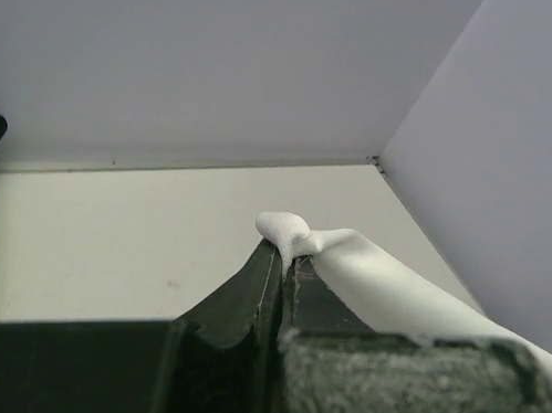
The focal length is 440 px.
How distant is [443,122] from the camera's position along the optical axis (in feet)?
3.340

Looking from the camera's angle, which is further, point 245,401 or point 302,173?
point 302,173

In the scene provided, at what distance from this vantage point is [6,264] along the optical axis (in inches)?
24.83

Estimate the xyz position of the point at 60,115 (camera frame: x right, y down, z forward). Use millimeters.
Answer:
(-346, -147, 712)

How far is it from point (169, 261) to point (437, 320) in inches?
23.82

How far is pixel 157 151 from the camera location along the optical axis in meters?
0.856

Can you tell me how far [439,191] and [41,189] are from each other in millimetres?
848

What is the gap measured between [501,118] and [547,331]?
0.449 metres

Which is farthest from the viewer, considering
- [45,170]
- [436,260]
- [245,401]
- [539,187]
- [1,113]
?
[436,260]

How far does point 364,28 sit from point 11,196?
0.678 meters

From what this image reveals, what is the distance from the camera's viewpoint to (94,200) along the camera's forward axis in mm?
753

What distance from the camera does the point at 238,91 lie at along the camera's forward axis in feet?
2.678

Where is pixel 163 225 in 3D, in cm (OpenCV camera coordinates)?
(-19.4, 3.3, 76.8)

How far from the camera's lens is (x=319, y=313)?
8.2 cm

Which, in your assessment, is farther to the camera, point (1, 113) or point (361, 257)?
point (1, 113)

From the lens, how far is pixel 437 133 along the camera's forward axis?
3.394ft

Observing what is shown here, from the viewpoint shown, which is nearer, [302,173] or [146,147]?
[146,147]

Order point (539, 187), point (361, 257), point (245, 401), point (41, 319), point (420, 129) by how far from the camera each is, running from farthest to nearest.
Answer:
1. point (420, 129)
2. point (539, 187)
3. point (41, 319)
4. point (361, 257)
5. point (245, 401)

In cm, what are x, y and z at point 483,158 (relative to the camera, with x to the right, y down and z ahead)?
(46.1, -10.7, 93.2)

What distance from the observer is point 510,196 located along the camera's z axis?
890mm

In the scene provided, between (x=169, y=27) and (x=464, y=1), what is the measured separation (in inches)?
23.81

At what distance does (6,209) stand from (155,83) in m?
0.302

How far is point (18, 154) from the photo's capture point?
2.413ft
